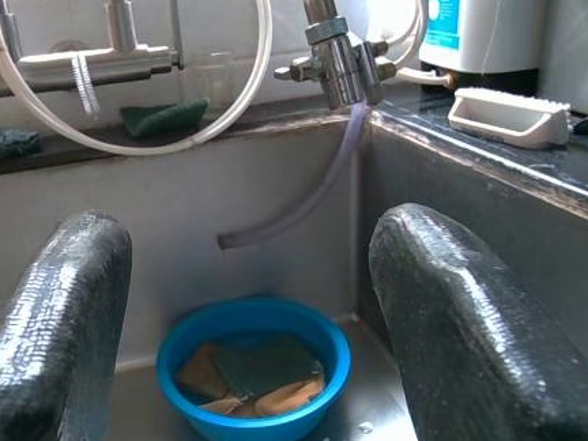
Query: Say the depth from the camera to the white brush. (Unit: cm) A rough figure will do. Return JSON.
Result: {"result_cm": 36}
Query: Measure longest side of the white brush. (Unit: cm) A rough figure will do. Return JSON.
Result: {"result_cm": 8}
